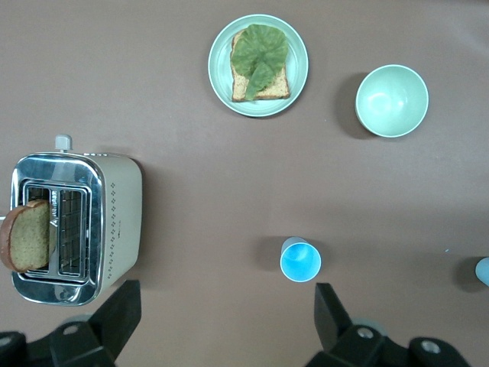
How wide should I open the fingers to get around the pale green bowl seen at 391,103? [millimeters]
It's about 134 mm across.
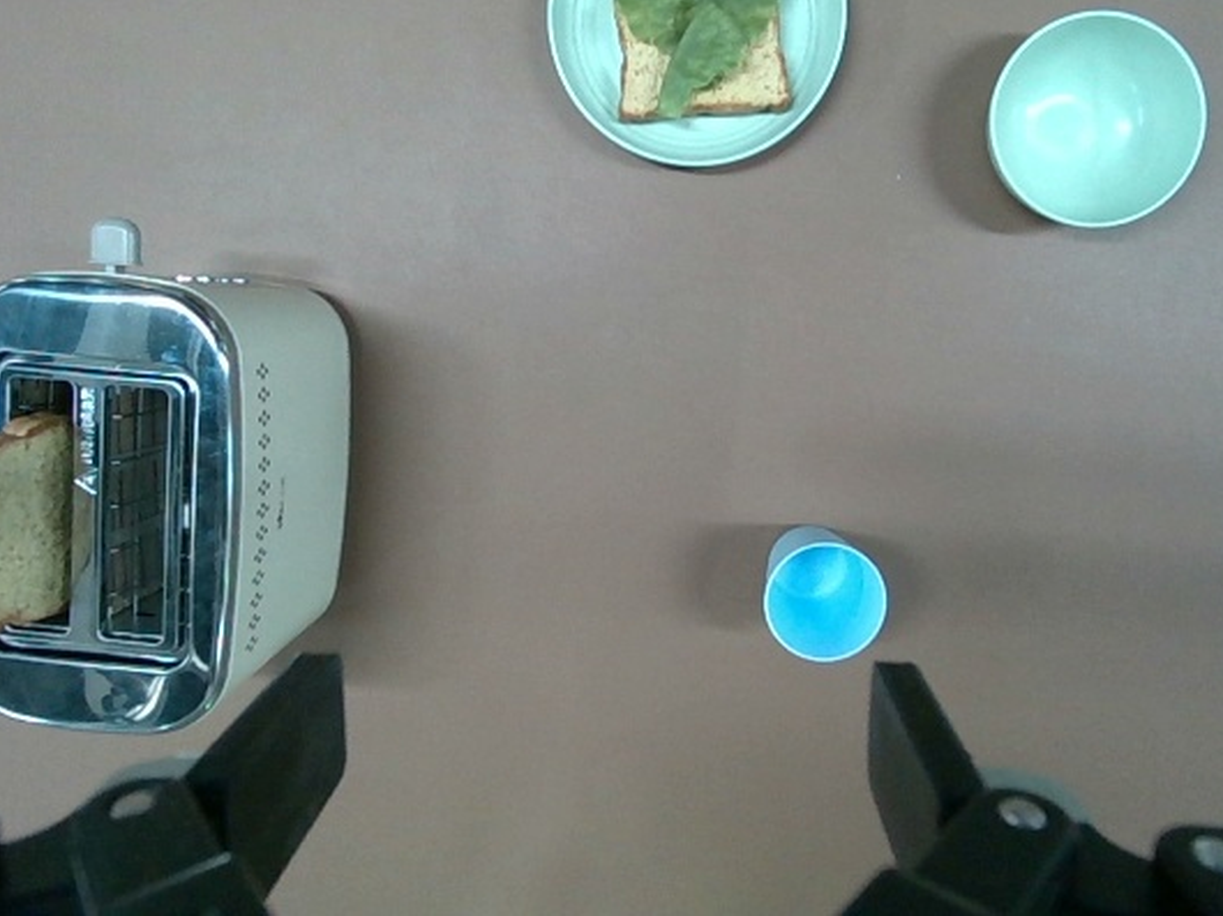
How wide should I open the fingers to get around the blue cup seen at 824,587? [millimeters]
It's about 80 mm across.
